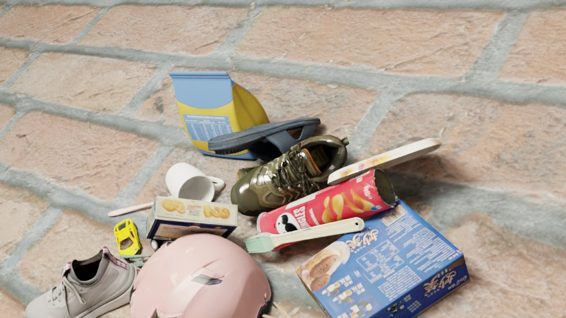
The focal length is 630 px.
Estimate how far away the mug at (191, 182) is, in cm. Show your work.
Edges: (166, 173), (215, 196)
Actual size parallel to the image plane ≈ 11.2 cm
Apparent size = √((215 − 166)² + (196 − 173)²) = 54 px
Depth = focal length × actual size / apparent size = 630 × 11.2 / 54 = 130.7 cm
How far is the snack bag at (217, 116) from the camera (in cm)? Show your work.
Edges: (180, 116), (267, 116)
Actual size parallel to the image plane ≈ 18.1 cm
Apparent size = 267 − 180 = 87 px
Depth = focal length × actual size / apparent size = 630 × 18.1 / 87 = 131.1 cm
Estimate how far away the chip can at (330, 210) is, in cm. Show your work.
Edges: (247, 246), (393, 189)
Actual size parallel to the image plane ≈ 26.1 cm
Apparent size = √((393 − 247)² + (246 − 189)²) = 157 px
Depth = focal length × actual size / apparent size = 630 × 26.1 / 157 = 104.7 cm
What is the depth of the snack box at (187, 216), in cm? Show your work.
Edges: (149, 217), (237, 225)
Actual size parallel to the image plane ≈ 15.7 cm
Apparent size = √((237 − 149)² + (225 − 217)²) = 88 px
Depth = focal length × actual size / apparent size = 630 × 15.7 / 88 = 112.4 cm
